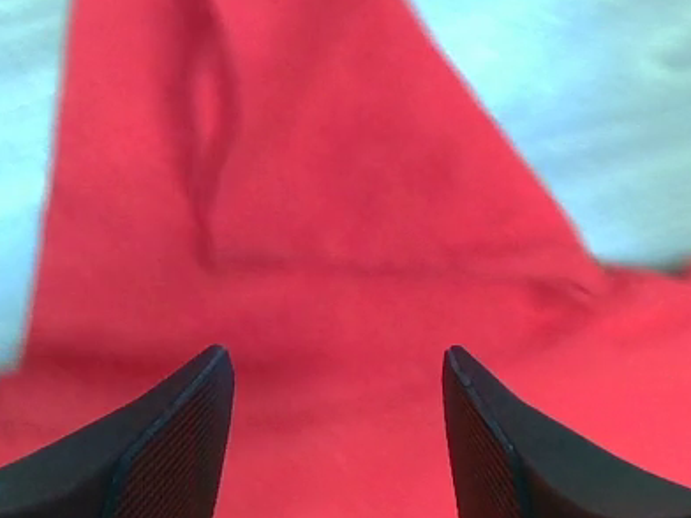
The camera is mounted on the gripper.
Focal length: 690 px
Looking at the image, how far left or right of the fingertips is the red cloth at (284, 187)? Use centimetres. Left: 1.6 centimetres
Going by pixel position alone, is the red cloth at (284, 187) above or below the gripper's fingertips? Above
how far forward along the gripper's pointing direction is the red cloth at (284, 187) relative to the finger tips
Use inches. 2.5 inches
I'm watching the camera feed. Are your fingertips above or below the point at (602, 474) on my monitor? Above
